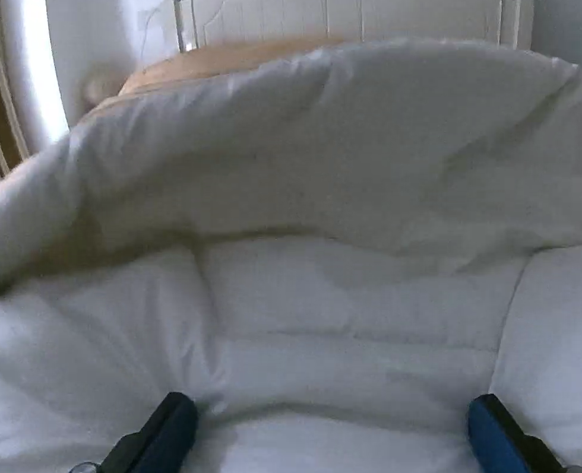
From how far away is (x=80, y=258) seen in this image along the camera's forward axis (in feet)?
0.431

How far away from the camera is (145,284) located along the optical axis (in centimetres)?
12.6

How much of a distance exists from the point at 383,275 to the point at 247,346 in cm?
5.1

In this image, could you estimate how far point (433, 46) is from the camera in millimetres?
94

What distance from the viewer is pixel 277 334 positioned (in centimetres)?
11.1

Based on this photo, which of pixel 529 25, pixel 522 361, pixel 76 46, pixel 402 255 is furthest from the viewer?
pixel 76 46

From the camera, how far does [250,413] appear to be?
0.097 metres

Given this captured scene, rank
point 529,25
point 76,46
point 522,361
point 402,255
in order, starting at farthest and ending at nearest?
point 76,46 → point 529,25 → point 402,255 → point 522,361

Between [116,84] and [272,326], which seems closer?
[272,326]

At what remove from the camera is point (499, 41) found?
1.107 m

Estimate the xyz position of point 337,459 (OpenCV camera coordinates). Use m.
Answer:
(0.011, 0.058, 0.082)

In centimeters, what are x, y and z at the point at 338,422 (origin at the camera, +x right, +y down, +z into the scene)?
(1.3, 5.1, 9.1)

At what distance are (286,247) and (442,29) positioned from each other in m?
1.397

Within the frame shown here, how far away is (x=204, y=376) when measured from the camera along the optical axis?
0.104 metres

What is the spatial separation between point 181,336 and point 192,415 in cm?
2.8

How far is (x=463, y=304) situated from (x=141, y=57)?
5.680 feet

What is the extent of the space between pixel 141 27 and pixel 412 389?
1758 mm

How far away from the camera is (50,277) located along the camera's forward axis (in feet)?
0.429

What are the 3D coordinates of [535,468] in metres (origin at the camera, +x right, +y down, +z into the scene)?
(0.053, 0.048, 0.053)

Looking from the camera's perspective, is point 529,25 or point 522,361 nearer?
point 522,361

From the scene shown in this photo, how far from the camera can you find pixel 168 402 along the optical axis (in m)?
0.090

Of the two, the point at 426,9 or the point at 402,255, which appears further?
the point at 426,9

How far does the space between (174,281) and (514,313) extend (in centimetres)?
12.1
